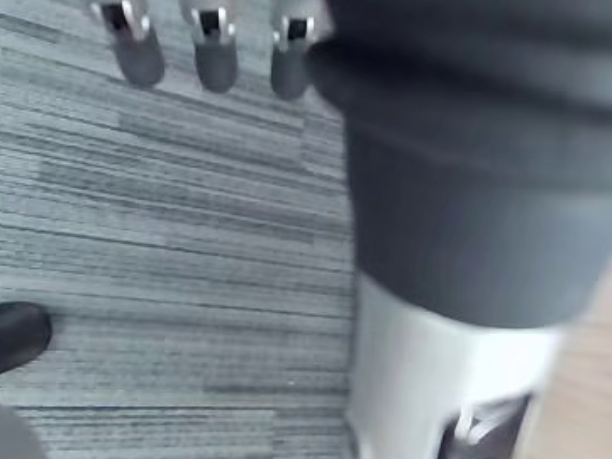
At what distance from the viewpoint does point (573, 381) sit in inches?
17.15

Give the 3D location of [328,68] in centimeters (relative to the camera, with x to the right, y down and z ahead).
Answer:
(0.3, -1.9, 5.9)

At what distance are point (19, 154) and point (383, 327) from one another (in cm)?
55.9

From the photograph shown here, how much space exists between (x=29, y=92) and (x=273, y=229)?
32.9 cm

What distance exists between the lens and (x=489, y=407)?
0.284ft

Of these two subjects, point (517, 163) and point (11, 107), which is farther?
point (11, 107)

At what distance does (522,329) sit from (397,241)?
0.022 m

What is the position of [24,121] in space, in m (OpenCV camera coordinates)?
(-0.306, -0.118, 0.538)

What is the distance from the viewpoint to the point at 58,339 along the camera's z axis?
0.542 meters

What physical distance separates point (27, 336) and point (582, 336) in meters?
0.501

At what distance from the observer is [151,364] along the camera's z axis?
1.924 feet

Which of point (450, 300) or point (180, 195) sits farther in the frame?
point (180, 195)

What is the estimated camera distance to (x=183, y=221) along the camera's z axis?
61.5cm

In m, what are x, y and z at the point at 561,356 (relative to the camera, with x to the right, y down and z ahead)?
(0.213, 0.105, 0.447)

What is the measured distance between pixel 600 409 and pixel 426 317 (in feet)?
1.357

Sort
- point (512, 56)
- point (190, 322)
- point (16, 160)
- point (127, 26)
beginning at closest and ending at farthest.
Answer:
point (512, 56), point (127, 26), point (16, 160), point (190, 322)

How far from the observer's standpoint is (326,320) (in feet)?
2.301

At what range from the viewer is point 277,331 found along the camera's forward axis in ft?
2.184

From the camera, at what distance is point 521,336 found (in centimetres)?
7.6

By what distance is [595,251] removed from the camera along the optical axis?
69 millimetres

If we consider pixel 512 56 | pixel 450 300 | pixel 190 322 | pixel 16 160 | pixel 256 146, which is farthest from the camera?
pixel 256 146

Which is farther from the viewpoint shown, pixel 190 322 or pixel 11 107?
pixel 190 322
